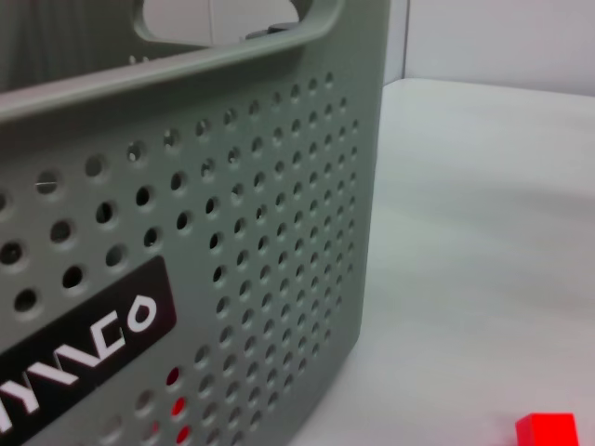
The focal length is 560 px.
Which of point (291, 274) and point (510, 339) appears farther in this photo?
point (510, 339)

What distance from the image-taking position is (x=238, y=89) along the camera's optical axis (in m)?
0.141

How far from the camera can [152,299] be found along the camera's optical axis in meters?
0.134

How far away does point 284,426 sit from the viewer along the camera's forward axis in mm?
216

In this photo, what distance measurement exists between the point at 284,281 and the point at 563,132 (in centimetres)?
48.4

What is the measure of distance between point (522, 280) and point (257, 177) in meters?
0.231

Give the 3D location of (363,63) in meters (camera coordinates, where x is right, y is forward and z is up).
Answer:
(0.025, 0.198, 0.057)

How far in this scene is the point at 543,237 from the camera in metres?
0.381

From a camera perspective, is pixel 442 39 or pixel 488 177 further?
pixel 442 39

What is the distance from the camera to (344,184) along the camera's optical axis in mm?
209

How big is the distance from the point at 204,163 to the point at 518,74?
70.2 centimetres

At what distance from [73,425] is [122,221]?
0.046m

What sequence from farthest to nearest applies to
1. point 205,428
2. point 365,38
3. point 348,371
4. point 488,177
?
point 488,177 → point 348,371 → point 365,38 → point 205,428

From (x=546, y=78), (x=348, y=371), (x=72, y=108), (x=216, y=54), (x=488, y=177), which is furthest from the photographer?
(x=546, y=78)

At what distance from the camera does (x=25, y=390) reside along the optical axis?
112 mm

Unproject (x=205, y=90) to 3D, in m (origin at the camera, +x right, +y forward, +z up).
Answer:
(-0.020, 0.131, 0.032)

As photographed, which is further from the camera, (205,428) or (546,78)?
(546,78)

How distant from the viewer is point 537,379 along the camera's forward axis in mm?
262

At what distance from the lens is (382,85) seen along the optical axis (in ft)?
0.720

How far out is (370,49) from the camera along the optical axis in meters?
0.200

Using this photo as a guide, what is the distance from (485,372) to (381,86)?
0.143 meters

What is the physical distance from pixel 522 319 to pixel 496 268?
51 mm

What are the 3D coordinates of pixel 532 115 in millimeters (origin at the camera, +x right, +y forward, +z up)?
(263, 626, 123)
